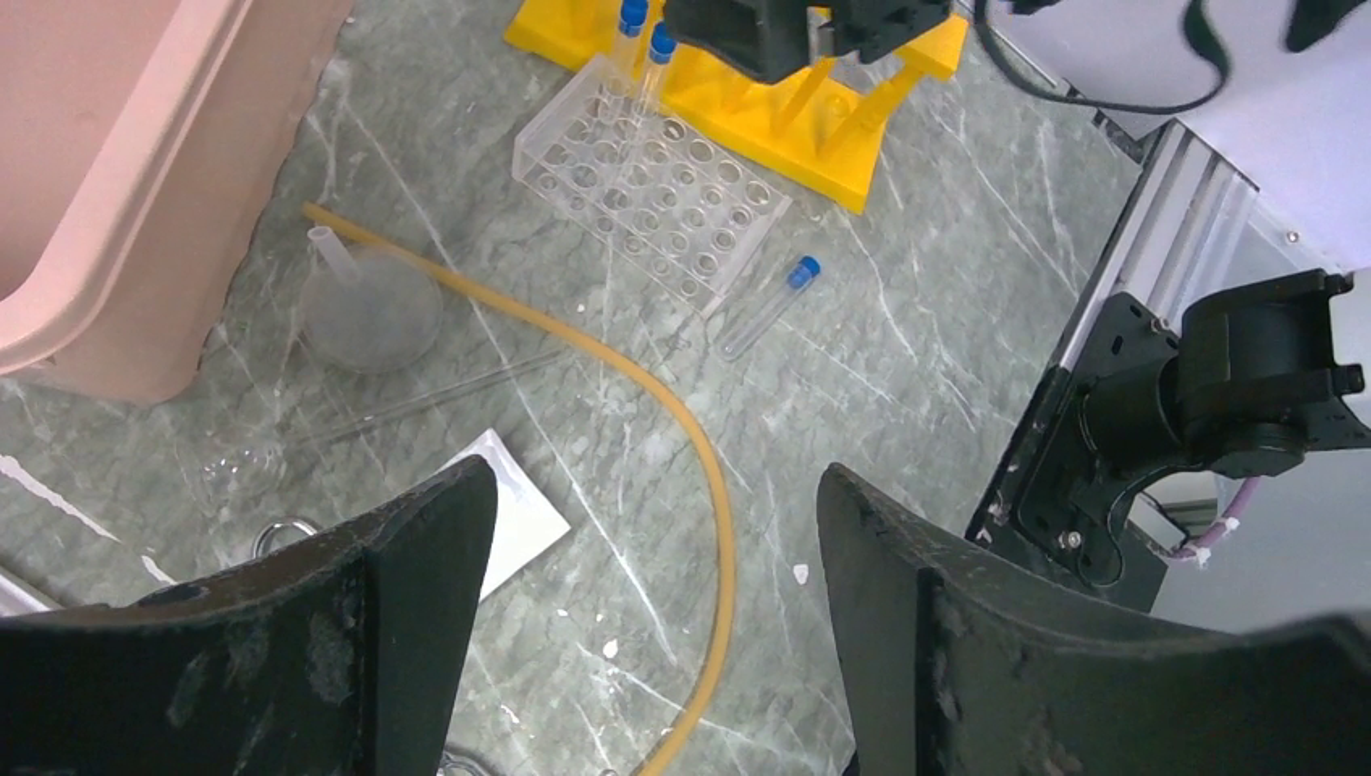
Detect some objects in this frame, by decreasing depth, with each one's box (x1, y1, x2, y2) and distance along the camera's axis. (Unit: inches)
clear plastic tube rack: [513, 57, 791, 317]; 15.7 in
blue-capped test tube: [719, 255, 821, 361]; 15.4 in
blue-capped test tube: [610, 0, 648, 95]; 13.7 in
clear plastic funnel: [299, 228, 443, 373]; 13.3 in
clear glass stirring rod: [283, 351, 567, 448]; 13.2 in
pink plastic bin: [0, 0, 351, 403]; 7.6 in

